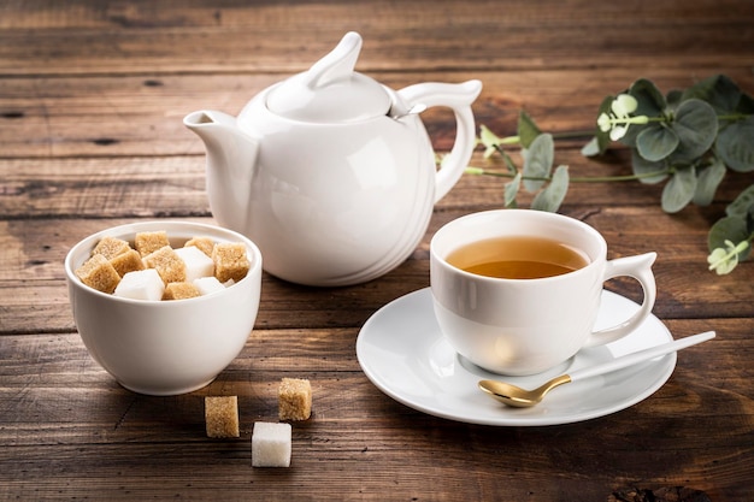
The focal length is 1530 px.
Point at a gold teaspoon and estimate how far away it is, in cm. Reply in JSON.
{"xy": [588, 372], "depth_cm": 73.0}
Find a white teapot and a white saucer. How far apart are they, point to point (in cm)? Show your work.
White teapot: pixel (333, 170), depth ≈ 81.9 cm
White saucer: pixel (455, 379), depth ≈ 74.3 cm
Offset across the image ≈ 12.2 cm
Depth offset = 81.9 - 74.3 = 7.6 cm
Straight-line distance = √(offset across the image² + depth offset²) = √(12.2² + 7.6²) = 14.4 cm
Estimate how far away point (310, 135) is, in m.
0.82
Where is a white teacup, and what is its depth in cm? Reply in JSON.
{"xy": [529, 303], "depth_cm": 71.2}
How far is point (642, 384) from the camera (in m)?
0.72
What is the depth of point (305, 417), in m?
0.73
